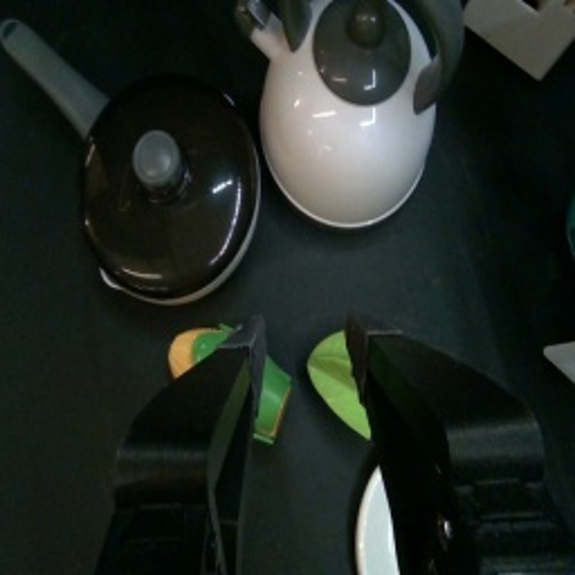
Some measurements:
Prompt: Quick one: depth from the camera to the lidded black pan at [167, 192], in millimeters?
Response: Depth: 206 mm.

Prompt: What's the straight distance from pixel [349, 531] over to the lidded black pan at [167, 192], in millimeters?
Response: Around 193 mm, point to point.

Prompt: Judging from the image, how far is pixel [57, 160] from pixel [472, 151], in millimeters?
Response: Straight line: 327 mm.

